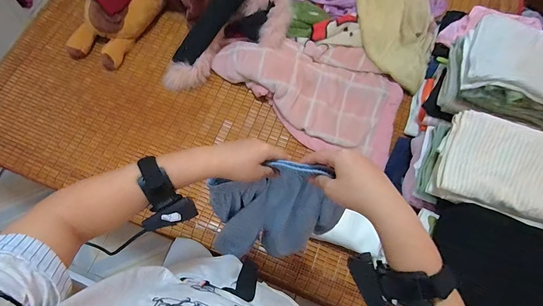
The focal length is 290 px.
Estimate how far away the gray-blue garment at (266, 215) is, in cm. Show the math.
Endpoints: (212, 209), (344, 209)
Actual size ≈ 24.3 cm
Size in pixels = 344 − 212 = 132 px
Distance from the camera = focal length × actual size ÷ size in pixels = 290 × 24.3 ÷ 132 = 53.4 cm
